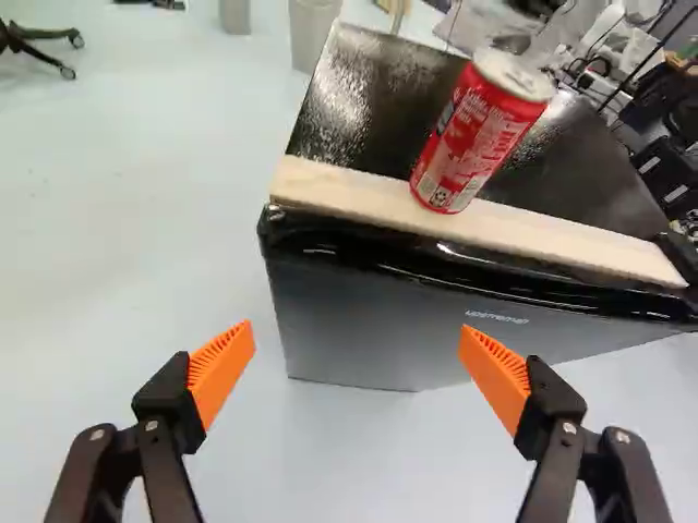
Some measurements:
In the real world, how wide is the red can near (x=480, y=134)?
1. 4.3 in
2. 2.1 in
2. 2.1 in
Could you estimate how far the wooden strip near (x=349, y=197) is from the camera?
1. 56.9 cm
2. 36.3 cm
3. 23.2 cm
3. 23.2 cm
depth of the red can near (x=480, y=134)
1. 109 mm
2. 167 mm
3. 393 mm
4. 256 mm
2. 167 mm
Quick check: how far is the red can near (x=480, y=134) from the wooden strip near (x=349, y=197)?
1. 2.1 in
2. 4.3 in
2. 4.3 in
